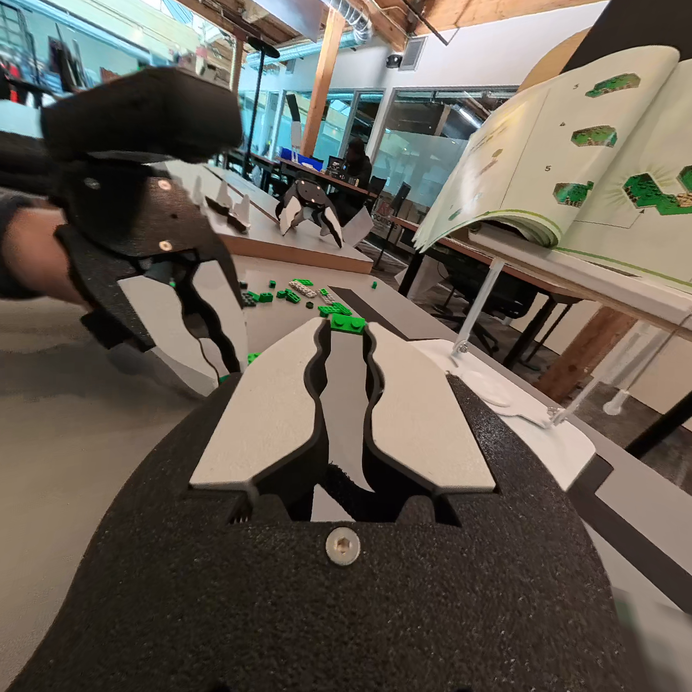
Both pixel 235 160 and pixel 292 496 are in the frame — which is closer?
pixel 292 496

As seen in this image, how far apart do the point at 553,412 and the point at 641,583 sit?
0.502 feet

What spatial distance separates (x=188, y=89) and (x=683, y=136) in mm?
349

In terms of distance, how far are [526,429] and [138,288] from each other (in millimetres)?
365

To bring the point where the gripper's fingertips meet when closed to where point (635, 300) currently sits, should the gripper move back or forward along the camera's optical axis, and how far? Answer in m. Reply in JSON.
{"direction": "forward", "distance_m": 0.082}

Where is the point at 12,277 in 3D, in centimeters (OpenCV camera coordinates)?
(-19.0, -3.9, 16.5)

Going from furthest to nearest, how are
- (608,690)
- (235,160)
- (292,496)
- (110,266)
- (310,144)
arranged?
(235,160) → (310,144) → (110,266) → (292,496) → (608,690)

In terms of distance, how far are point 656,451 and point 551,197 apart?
269.8 cm

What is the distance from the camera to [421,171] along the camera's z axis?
4708 millimetres

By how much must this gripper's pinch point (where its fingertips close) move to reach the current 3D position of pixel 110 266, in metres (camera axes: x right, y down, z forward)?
(-0.128, -0.034, 0.015)

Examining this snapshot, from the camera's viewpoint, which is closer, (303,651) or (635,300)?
(303,651)

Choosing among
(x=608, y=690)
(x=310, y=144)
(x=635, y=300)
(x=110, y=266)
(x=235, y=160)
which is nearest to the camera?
(x=608, y=690)

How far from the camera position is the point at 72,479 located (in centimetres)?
14.2

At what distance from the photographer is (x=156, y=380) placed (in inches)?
8.30

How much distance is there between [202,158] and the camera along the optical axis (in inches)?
5.92

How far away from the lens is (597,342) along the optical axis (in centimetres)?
188.2

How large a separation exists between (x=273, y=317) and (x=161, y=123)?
0.235m

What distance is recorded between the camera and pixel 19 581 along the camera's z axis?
10.9 cm

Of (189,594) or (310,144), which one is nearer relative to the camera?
(189,594)

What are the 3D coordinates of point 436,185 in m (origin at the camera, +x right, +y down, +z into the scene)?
(1.400, -2.490, 4.502)

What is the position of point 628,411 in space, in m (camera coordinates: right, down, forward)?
(2.364, 0.544, 2.428)

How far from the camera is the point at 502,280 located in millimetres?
1539

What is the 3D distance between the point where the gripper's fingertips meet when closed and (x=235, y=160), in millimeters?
5972

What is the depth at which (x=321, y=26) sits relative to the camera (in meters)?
4.391

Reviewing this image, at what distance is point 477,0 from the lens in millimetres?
3629

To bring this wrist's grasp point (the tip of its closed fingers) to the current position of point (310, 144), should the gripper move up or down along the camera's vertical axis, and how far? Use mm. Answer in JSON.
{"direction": "up", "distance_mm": 3174}

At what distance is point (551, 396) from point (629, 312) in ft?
7.420
